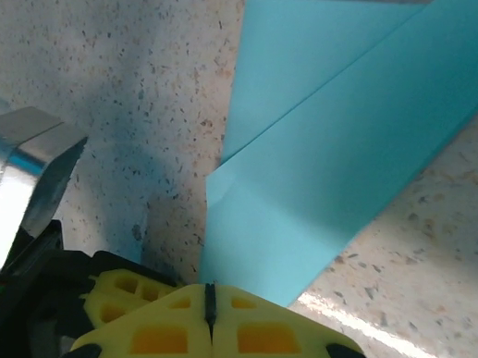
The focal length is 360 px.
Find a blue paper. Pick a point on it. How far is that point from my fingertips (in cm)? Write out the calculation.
Where the fingertips would meet: at (212, 304), depth ≈ 9.3 cm
Blue paper: at (297, 193), depth ≈ 12.2 cm
Forward = object depth - fingertip depth = 12.2 - 9.3 = 2.9 cm
Right of the fingertips ≈ 2.9 cm
Down from the fingertips ≈ -2.7 cm
Total distance = √(forward² + right² + down²) = √(2.9² + 2.9² + (-2.7)²) = 4.9 cm
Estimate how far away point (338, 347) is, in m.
0.062
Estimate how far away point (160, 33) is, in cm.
15.7
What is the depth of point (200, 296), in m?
0.083
